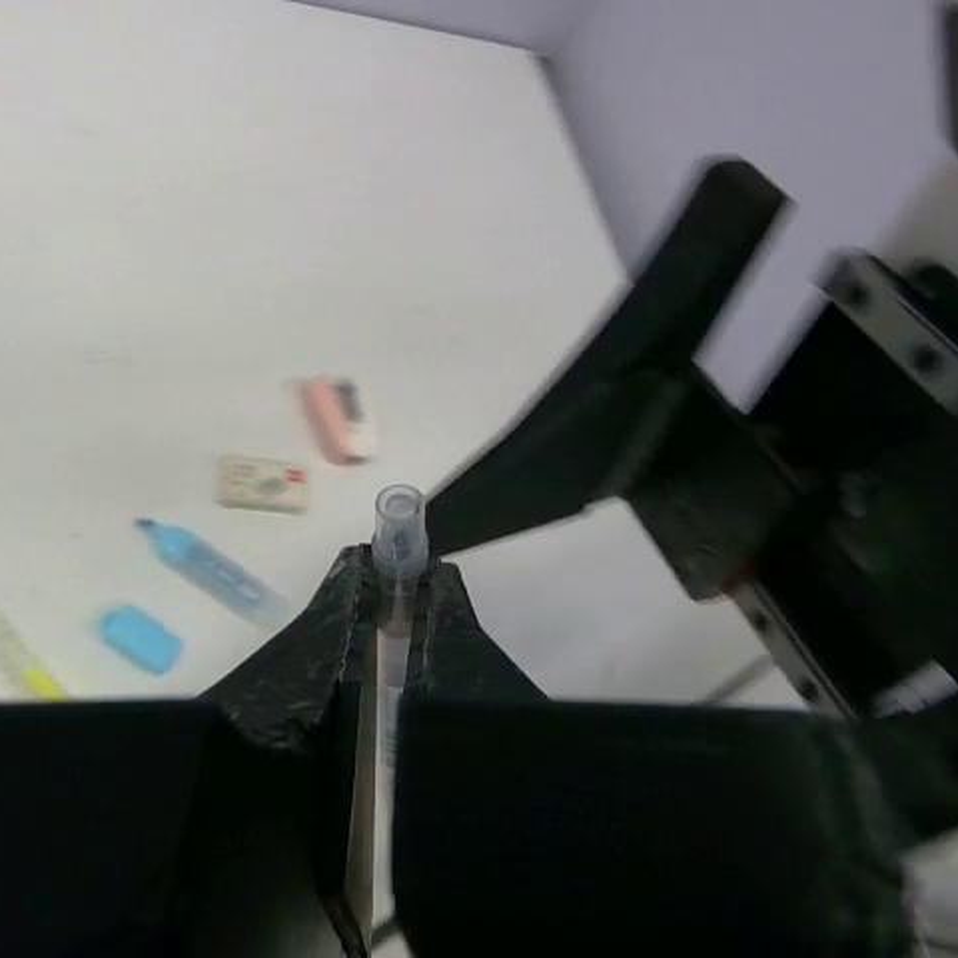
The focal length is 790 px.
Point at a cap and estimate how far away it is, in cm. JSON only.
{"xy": [402, 547], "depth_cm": 13.1}
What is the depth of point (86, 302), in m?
0.490
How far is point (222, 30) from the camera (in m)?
0.620
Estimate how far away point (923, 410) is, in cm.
16.4
